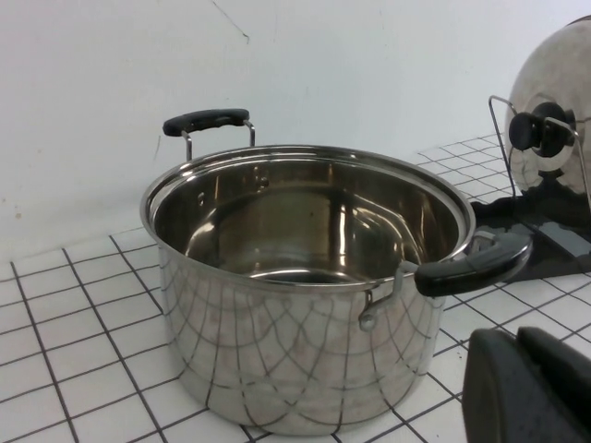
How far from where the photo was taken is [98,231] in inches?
23.55

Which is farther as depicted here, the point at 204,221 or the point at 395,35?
the point at 395,35

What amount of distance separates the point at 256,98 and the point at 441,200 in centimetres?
30.2

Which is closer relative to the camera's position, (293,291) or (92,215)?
(293,291)

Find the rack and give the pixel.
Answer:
(546, 209)

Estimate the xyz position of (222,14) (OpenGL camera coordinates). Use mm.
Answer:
(-72, 221, -577)

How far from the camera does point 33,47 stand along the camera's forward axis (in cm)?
48.6

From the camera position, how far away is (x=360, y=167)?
480 millimetres

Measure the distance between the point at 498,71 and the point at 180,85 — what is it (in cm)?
54.6

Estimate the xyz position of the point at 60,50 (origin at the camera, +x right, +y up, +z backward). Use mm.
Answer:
(-206, 159, -500)

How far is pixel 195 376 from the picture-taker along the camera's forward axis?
0.38 metres

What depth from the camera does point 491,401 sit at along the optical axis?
0.09 m

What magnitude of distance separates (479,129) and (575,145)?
40.6 centimetres

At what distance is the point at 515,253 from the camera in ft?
0.91

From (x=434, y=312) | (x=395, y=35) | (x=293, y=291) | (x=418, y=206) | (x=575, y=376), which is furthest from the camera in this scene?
(x=395, y=35)

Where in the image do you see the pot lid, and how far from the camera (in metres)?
(555, 106), 0.547 metres

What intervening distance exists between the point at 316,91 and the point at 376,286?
0.45 meters

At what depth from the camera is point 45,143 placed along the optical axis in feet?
1.73

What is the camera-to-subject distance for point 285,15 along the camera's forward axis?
62.0 centimetres
